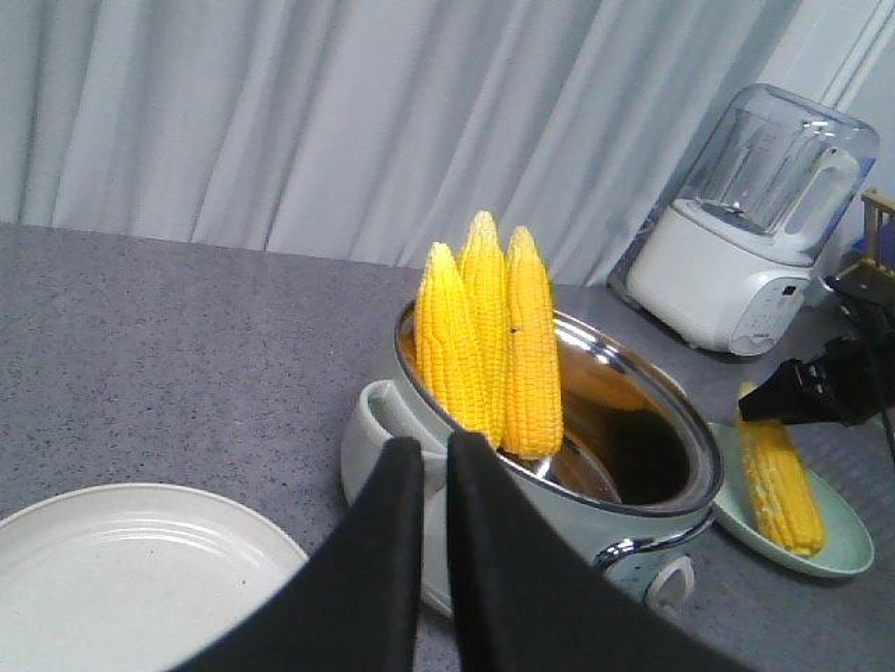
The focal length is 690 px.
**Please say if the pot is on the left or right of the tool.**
right

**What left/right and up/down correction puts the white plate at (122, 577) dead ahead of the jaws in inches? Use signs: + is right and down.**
[-6.4, 8.0]

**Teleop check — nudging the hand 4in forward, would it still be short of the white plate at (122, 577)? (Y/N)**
Y

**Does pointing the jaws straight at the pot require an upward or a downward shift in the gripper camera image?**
down

